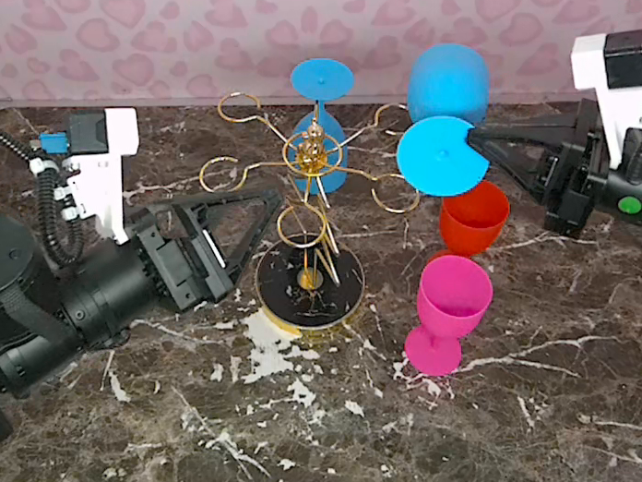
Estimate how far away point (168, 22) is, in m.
1.14
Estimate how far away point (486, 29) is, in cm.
115.9
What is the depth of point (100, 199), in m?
0.46
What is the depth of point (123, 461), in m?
0.85
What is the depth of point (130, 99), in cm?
126.0
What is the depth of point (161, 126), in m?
1.20
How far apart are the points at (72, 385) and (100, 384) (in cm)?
3.6
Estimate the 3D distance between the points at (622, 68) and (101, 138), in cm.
35.5
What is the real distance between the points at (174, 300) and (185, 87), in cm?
84.6
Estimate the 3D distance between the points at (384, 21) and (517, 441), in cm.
65.3
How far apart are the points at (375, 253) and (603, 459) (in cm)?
38.7
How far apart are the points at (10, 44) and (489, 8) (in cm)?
80.5
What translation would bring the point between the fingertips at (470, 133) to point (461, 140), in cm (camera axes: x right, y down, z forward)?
-0.7, 0.6, 0.3
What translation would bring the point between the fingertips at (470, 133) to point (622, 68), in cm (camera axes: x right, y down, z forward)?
7.7, -4.0, -9.1
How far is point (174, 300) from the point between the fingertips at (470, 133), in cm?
27.9
